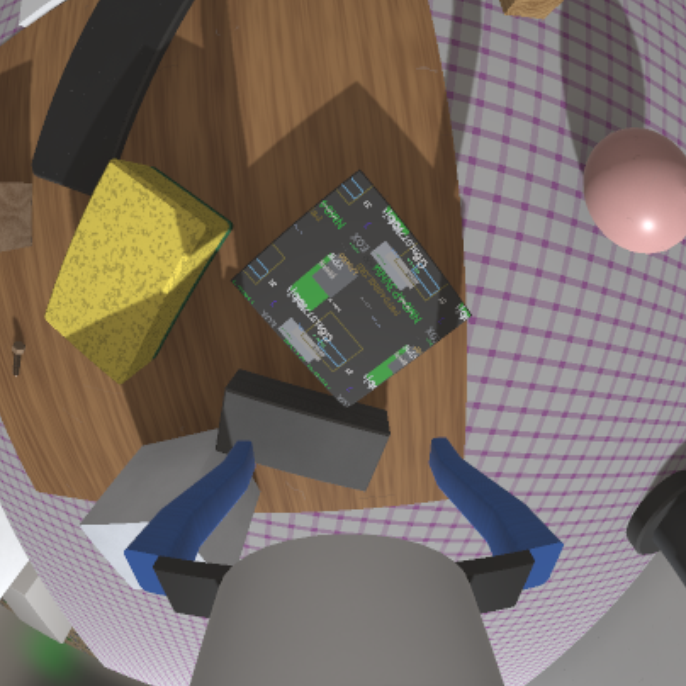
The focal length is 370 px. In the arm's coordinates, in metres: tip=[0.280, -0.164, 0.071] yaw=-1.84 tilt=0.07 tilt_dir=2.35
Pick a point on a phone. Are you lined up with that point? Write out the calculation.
Phone: at (111, 73)
Spot straight below the gripper: (342, 440)
Offset right in the image ≈ -0.124 m
Offset up in the image ≈ 0.199 m
Image right, in the arm's axes = (cos(yaw), sin(yaw)) = (cos(-1.84), sin(-1.84)) = (-0.266, -0.964)
Image up, in the arm's axes = (-sin(yaw), cos(yaw)) = (0.964, -0.266)
Move = offset right × image right + offset up × image up = -0.124 × (-0.266, -0.964) + 0.199 × (0.964, -0.266) = (0.225, 0.067) m
New position = tip + move = (0.280, -0.164) + (0.225, 0.067) = (0.505, -0.097) m
Distance to move = √(0.225² + 0.067²) = 0.235 m
Lined up (within 0.02 m)? 0.235 ≥ 0.02, so no
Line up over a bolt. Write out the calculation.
Bolt: at (19, 352)
Spot straight below the gripper: (342, 440)
Offset right in the image ≈ -0.227 m
Offset up in the image ≈ 0.038 m
Image right, in the arm's axes = (cos(yaw), sin(yaw)) = (cos(-1.84), sin(-1.84)) = (-0.266, -0.964)
Image up, in the arm's axes = (-sin(yaw), cos(yaw)) = (0.964, -0.266)
Move = offset right × image right + offset up × image up = -0.227 × (-0.266, -0.964) + 0.038 × (0.964, -0.266) = (0.097, 0.209) m
New position = tip + move = (0.280, -0.164) + (0.097, 0.209) = (0.377, 0.045) m
Distance to move = √(0.097² + 0.209²) = 0.230 m
Lined up already (within 0.02 m)? 0.230 ≥ 0.02, so no
